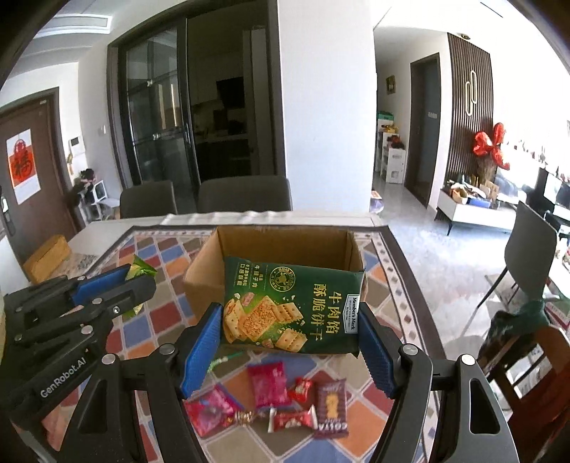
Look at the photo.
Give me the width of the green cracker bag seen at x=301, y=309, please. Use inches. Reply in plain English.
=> Something like 1.8in.
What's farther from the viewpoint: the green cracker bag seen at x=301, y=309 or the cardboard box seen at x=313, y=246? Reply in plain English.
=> Looks like the cardboard box.
